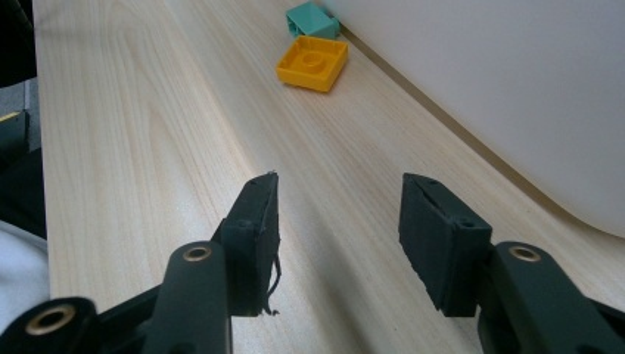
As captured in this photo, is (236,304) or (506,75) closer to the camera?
(236,304)

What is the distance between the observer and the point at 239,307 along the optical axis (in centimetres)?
7.3

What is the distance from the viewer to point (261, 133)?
17.3 cm

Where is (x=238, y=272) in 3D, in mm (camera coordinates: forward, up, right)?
(69, -21, -16)

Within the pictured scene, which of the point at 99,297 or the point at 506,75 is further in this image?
the point at 99,297

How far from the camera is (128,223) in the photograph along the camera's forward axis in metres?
0.154

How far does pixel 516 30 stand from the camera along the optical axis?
0.099m

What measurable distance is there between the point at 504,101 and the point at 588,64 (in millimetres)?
32

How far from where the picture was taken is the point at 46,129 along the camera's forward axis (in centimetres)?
19.8

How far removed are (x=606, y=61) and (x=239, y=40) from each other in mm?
199

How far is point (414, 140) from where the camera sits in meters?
0.157

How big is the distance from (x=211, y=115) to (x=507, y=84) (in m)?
0.147

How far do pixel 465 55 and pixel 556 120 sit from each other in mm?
40

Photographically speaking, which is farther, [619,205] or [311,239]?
[311,239]

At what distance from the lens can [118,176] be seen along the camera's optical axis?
0.170 m

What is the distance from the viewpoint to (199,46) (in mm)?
224

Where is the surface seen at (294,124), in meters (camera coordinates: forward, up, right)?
(0.173, 0.028, -0.010)
